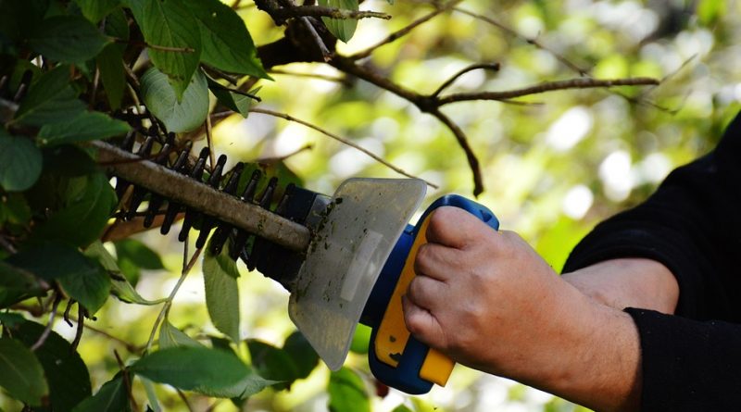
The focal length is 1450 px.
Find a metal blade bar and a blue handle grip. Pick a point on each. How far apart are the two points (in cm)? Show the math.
Metal blade bar: pixel (202, 198), depth ≈ 104.2 cm
Blue handle grip: pixel (386, 291), depth ≈ 114.9 cm
Offset in the image plane ≈ 15.2 cm
Depth offset = 114.9 - 104.2 = 10.7 cm
Distance = √(offset in the image plane² + depth offset²) = √(15.2² + 10.7²) = 18.6 cm
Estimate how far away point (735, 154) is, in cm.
161.5
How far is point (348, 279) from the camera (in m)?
1.096
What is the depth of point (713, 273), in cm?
153.3
